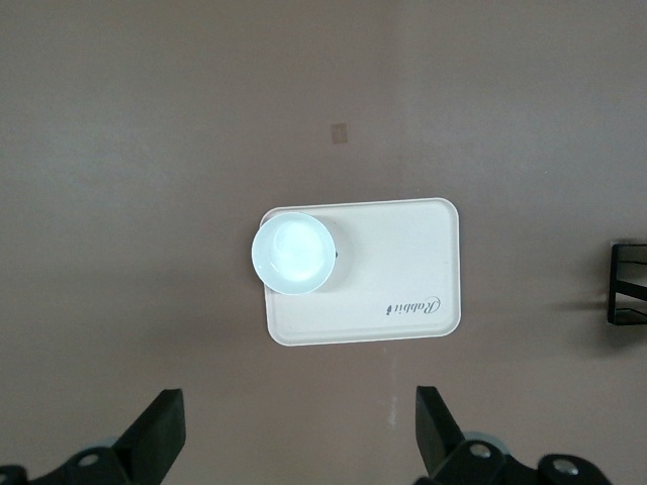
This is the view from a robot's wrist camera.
(1) Along the viewing direction, how far away is the point at <337, 310> (centimetres)?
Solution: 61.9 centimetres
(2) What is the Euclidean distance between the point at <583, 116> and the point at <94, 78> (centimetres)?
Solution: 73.8 centimetres
(3) Work out how far the point at <614, 66> is from the camera's viewpoint. In centimetres, please.
Solution: 58.1 centimetres
(4) What is the depth value of the point at <548, 372> (centimetres)?
Solution: 63.4 centimetres
(5) Under 30 centimetres from the camera, the point at <255, 350>? (Y/N)
Solution: N
(6) What's the range from the camera to the point at <583, 116> (centimetres)?
Solution: 58.9 centimetres
(7) Estimate the distance between the camera and the point at <94, 78>. In centimetres, please.
Solution: 57.8 centimetres
